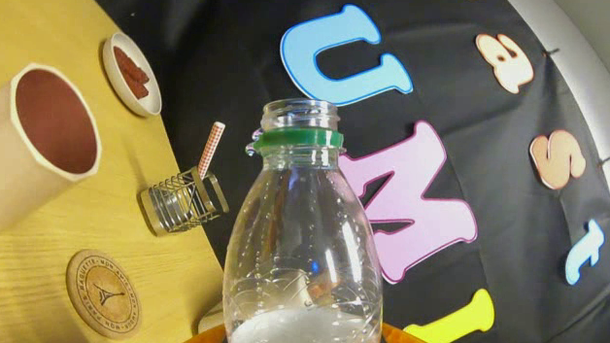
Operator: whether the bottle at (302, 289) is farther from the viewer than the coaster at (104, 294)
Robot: no
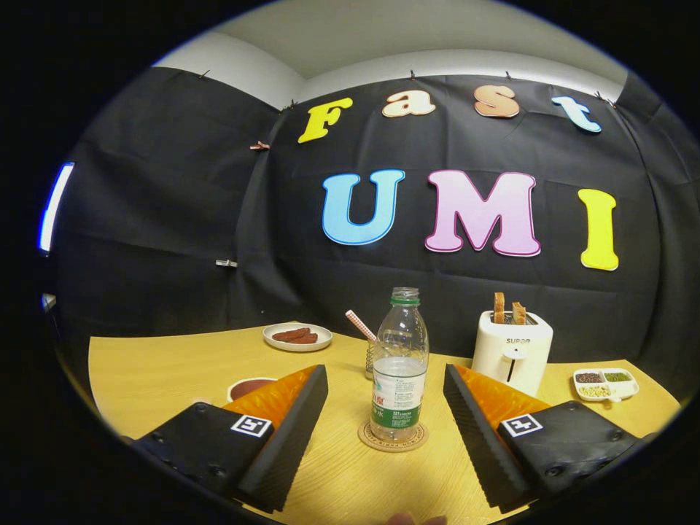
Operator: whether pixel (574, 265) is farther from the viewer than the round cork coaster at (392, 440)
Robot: yes
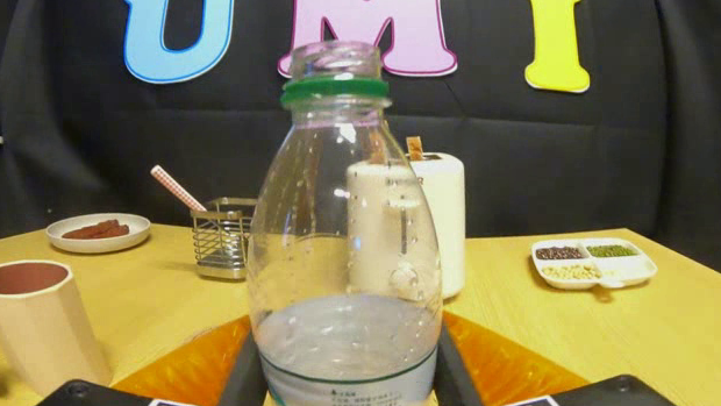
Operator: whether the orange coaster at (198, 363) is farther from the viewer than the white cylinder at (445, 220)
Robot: no
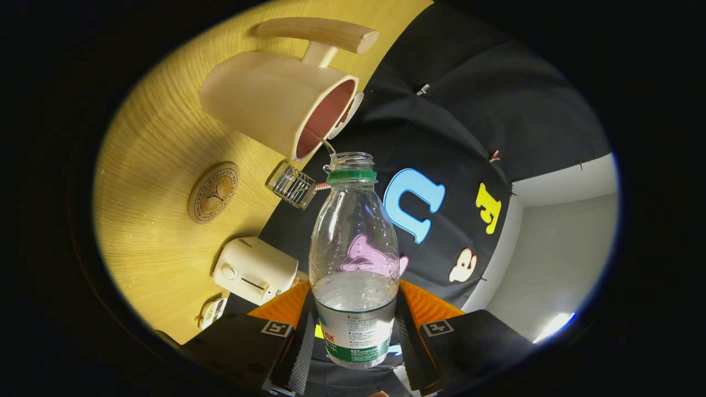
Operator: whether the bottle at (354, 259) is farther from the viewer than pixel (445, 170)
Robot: no
